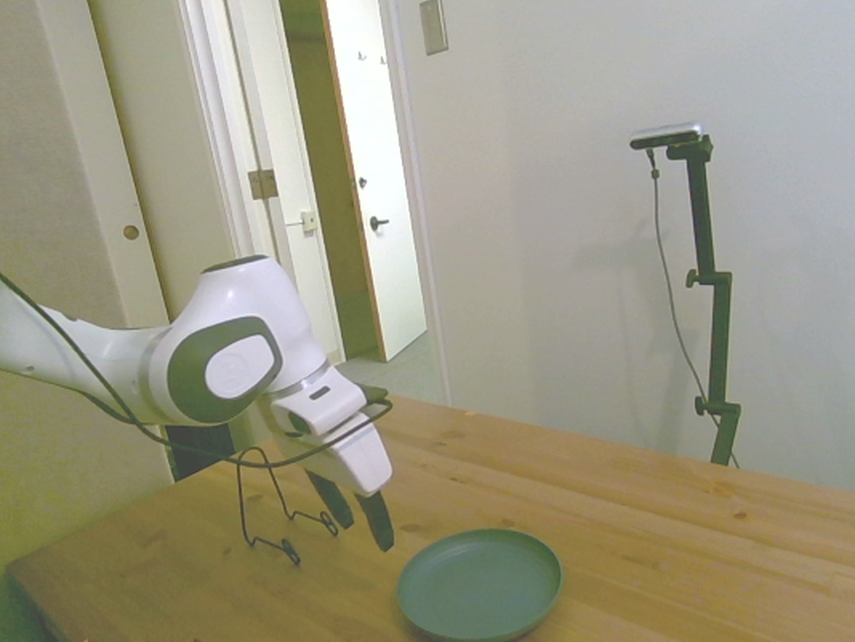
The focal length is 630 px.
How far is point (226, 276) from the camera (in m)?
0.59
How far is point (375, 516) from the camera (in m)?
0.68
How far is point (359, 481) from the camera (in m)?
0.62
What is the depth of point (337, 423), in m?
0.61
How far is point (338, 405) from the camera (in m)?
0.61
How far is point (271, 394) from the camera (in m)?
0.63
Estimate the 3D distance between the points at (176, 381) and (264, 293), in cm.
11.9
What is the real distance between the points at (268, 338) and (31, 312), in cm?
19.4
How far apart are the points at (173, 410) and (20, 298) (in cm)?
15.4
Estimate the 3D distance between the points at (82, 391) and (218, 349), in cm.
15.4
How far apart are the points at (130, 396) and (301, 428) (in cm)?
15.7
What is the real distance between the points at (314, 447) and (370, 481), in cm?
8.9
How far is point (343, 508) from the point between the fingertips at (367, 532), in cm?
4.5
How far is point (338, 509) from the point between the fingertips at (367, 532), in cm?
4.7
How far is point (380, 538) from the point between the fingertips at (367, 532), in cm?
5.4
